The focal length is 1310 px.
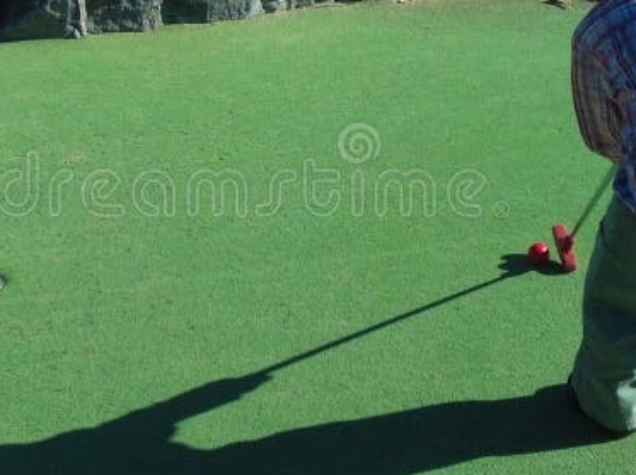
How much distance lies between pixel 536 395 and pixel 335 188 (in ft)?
4.65

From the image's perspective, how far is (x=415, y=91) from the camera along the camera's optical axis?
5.61 metres

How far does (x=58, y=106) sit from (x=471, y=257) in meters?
2.11

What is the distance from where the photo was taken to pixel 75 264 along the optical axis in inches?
173

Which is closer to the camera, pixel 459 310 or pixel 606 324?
pixel 606 324

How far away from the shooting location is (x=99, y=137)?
5.26 metres

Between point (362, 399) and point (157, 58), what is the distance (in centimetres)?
279

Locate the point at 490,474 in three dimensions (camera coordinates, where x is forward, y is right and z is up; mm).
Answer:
(3391, 436, -601)

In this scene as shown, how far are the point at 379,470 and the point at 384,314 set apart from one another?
75 cm

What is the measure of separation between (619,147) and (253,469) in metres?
1.24

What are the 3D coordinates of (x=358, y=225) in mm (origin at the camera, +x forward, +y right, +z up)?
(4591, 142, 43)

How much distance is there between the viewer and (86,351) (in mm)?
3927

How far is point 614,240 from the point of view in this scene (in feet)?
10.3

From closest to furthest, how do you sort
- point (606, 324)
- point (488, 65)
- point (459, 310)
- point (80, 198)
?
point (606, 324), point (459, 310), point (80, 198), point (488, 65)

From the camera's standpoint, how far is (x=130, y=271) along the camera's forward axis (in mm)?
4338

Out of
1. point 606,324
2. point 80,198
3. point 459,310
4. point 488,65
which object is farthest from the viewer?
point 488,65

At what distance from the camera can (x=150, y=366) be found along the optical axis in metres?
3.85

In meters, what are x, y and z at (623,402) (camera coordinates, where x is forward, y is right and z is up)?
(3.42, 0.78, -0.42)

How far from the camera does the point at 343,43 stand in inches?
242

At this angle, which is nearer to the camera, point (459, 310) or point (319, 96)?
point (459, 310)

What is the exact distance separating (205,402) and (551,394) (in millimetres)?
961

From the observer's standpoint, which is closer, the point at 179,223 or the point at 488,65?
the point at 179,223

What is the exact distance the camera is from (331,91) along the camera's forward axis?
5.62 m
